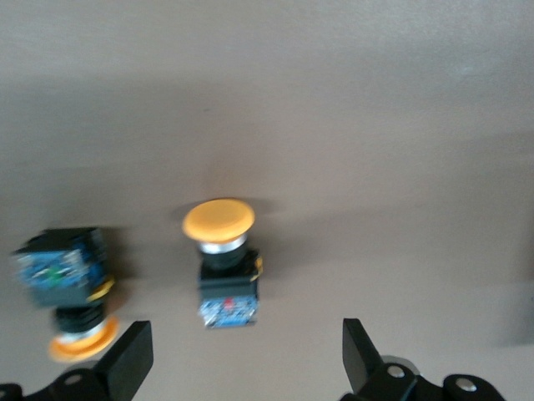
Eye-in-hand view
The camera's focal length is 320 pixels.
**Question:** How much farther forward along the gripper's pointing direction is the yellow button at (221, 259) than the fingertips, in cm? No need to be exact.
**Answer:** 2 cm from the fingertips.

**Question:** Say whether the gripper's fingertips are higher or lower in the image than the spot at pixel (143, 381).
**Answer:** The gripper's fingertips are higher in the image.

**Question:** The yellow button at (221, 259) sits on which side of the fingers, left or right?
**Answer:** Easy: left.

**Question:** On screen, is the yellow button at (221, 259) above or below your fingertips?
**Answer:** The yellow button at (221, 259) appears above the fingertips in the camera image.

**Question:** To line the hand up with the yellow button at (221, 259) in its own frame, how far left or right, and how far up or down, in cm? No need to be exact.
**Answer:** It's 2 cm to the left and 3 cm up.

